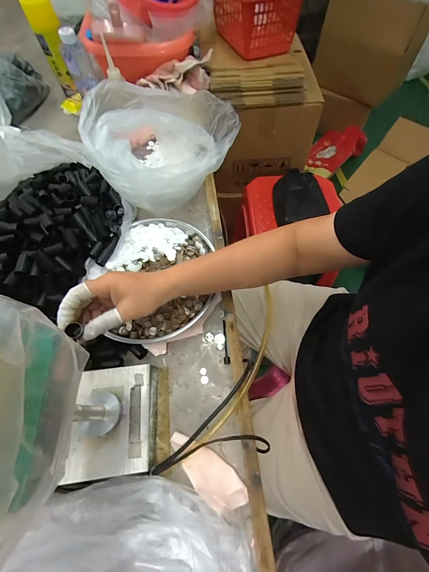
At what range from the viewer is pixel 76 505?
0.31 meters

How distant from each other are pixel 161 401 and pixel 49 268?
0.27 meters

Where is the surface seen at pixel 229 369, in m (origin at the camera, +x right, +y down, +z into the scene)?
(0.025, 0.127, 0.415)

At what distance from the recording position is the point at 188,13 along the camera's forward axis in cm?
55.5

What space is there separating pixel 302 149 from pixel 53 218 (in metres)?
0.74

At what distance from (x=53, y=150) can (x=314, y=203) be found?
0.64m

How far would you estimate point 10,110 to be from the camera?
644mm

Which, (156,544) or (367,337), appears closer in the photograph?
(367,337)

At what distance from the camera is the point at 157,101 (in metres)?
0.48

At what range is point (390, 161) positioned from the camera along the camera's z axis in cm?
112.2

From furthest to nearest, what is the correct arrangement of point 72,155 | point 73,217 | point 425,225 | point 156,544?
1. point 72,155
2. point 73,217
3. point 156,544
4. point 425,225

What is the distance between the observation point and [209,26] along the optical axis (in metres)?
0.62

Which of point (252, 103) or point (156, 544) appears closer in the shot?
point (156, 544)

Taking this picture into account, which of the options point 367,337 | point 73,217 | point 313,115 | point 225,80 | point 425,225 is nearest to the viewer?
point 425,225

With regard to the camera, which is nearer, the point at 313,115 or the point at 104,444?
the point at 104,444

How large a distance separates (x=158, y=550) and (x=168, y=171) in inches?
20.48

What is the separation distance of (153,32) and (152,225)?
0.49m

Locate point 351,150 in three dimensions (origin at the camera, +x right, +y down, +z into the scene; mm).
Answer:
(749, -742, 1347)

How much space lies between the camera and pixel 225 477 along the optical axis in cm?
35.5

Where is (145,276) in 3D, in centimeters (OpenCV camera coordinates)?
(-8.6, -1.3, 33.5)

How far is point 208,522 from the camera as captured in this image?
0.32m

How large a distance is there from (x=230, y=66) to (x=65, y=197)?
540mm

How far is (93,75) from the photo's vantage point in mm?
630
